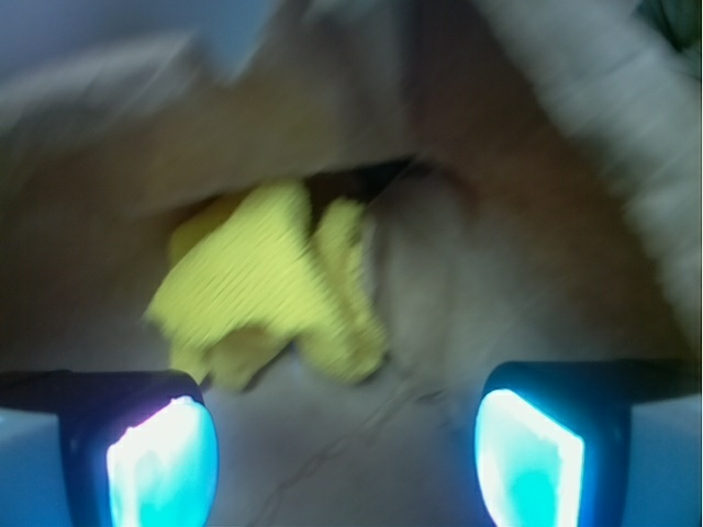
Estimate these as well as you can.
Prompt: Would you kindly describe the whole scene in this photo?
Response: A crumpled, ribbed yellow cloth lies on a dim, greyish-brown surface, with a blurry pale ribbed strip at the upper right. Two gripper fingers with brightly glowing blue-white tips are visible at the lower left and lower right. The image is dark and rather blurred.

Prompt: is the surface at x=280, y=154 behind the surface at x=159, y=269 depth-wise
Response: No

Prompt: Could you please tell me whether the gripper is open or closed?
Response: The gripper is open, with its two fingers wide apart.

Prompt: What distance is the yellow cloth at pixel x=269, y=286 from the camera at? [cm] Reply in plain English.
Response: The yellow cloth at pixel x=269, y=286 is at a depth of 9.4 cm.

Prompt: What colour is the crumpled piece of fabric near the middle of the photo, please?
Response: Bright yellow

